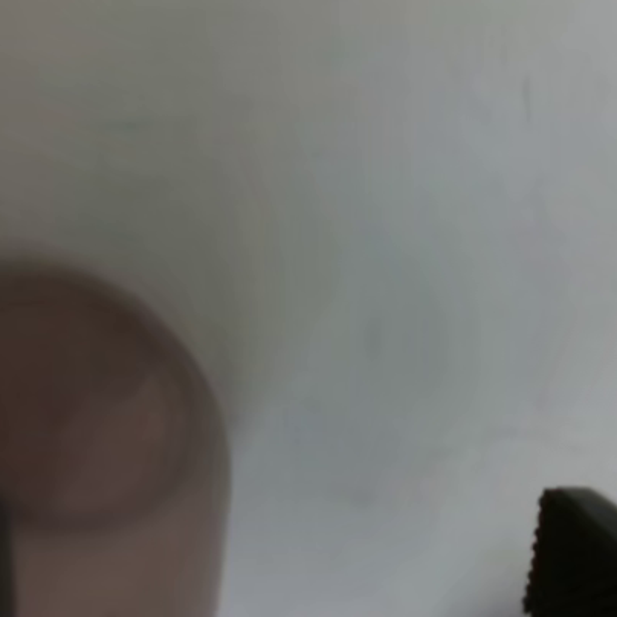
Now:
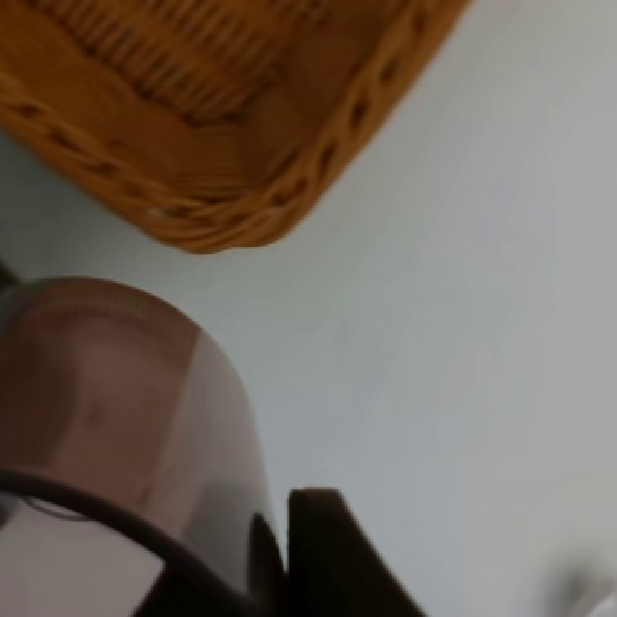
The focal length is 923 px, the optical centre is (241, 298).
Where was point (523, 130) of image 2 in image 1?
out of view
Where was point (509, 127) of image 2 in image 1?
out of view
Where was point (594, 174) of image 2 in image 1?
out of view
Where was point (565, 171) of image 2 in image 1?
out of view
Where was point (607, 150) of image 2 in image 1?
out of view
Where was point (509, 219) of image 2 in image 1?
out of view
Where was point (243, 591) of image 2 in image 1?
on the gripper
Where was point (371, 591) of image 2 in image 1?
on the gripper
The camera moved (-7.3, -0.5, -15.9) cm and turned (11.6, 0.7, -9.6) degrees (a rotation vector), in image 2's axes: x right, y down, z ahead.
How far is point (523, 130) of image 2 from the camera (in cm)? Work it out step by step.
In image 1: out of view, so can't triangulate
Depth ≈ 28.6 cm
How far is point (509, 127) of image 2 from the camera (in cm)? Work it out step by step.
In image 1: out of view, so can't triangulate
Depth ≈ 28.6 cm
